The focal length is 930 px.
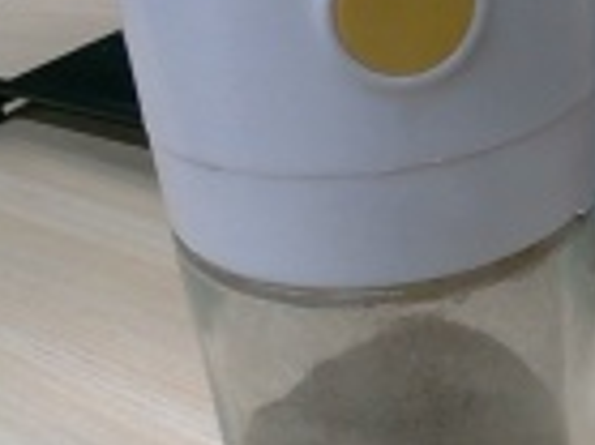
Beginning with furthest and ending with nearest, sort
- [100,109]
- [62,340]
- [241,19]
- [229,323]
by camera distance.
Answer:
[100,109] > [62,340] > [229,323] > [241,19]

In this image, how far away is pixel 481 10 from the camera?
97 millimetres

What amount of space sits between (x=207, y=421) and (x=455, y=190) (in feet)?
0.399

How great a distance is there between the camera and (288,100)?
100mm

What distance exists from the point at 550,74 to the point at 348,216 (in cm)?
2.8

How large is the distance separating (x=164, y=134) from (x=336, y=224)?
0.024 meters

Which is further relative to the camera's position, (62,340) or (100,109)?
(100,109)

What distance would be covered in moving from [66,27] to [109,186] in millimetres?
218

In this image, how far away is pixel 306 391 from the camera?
4.82 inches

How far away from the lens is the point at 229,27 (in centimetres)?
9.9

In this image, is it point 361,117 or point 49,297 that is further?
point 49,297

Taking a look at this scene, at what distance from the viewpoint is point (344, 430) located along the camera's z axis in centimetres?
12.4

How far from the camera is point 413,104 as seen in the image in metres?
0.100

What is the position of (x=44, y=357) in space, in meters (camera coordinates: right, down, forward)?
(-0.066, 0.035, 0.242)

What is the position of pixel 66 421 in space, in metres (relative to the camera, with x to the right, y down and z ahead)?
(-0.054, 0.047, 0.217)

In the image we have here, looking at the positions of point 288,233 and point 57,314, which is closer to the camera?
point 288,233

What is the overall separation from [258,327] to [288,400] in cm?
1.2

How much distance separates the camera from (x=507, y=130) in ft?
0.343

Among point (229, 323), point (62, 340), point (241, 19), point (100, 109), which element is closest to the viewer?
point (241, 19)

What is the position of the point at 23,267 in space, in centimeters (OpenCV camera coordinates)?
(-8.5, 1.4, 28.7)

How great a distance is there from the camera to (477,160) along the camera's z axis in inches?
4.13

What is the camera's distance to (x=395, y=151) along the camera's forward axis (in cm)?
10.2
